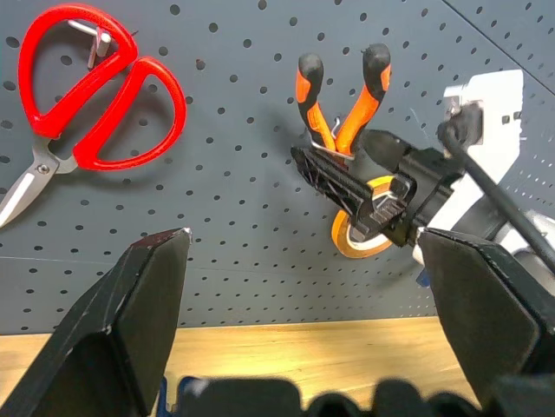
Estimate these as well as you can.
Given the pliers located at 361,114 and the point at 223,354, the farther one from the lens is the point at 223,354.
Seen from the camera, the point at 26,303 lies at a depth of 0.291 m.
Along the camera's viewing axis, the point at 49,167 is 0.219 m out.
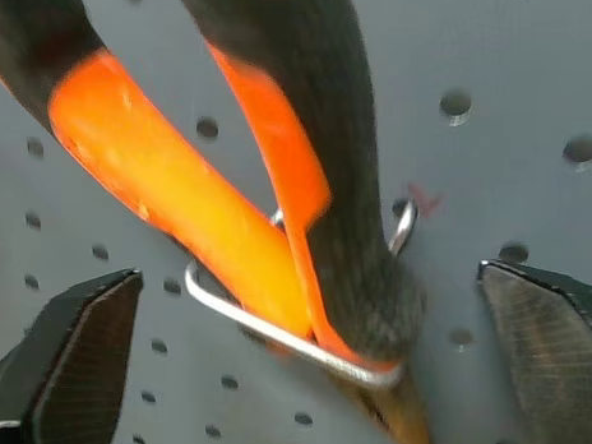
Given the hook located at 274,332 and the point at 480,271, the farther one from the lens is the point at 480,271.
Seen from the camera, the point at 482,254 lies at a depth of 0.113 m.
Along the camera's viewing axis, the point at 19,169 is 0.138 m out.
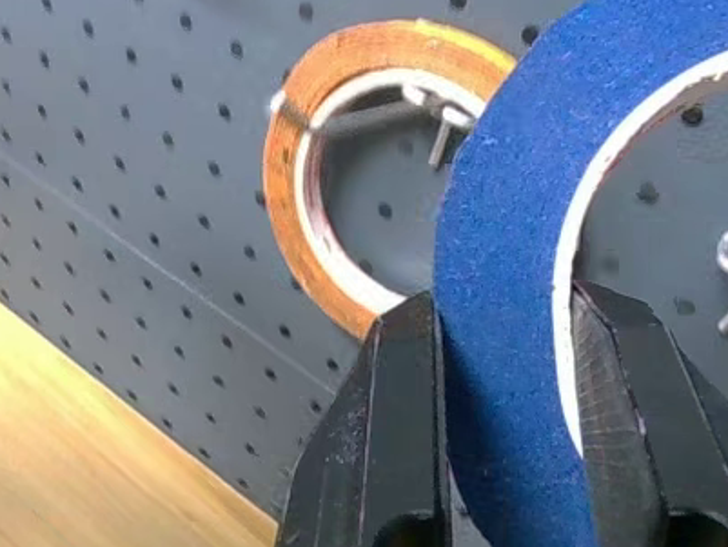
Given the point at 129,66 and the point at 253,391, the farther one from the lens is the point at 253,391.
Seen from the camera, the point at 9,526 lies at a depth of 0.338 m.
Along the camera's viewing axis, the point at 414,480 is 0.066 m out.
